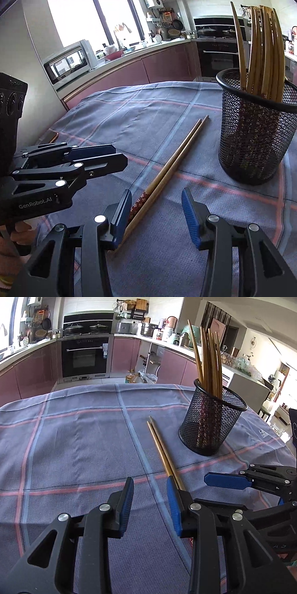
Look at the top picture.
Could you estimate how far the phone at 50,137 is from the camera? (in mm) Roughly is fine. Say it as you would aloud. Answer: Three hundred forty-four millimetres
Tell me the distance from the camera to the tablecloth at 132,118. (in mm) Roughly is fine. Say it as you would aloud. Answer: Two hundred seventy-one millimetres
Which sits further from the lens, the microwave at 68,61 or the spot at 110,258? Answer: The microwave at 68,61
Compute the depth of the spot at 117,269 in camera coordinates. (in mm) Roughly is fine. Say it as you would aloud. Answer: Ninety-three millimetres
Estimate the distance that separates the phone at 50,137 and the spot at 137,107. (in mm) Roughly is fine. Say it as you would aloud. Answer: Two hundred seventy-seven millimetres
What distance is the spot at 205,55 from the camera at? (in mm) Roughly is fine. Say it as you would aloud. Answer: One thousand seven hundred twenty-one millimetres
Tell me how far into the scene the spot at 137,107 sits, measured from the camera. (in mm) Roughly is fine. Say it as you would aloud. Answer: Two hundred ninety-six millimetres
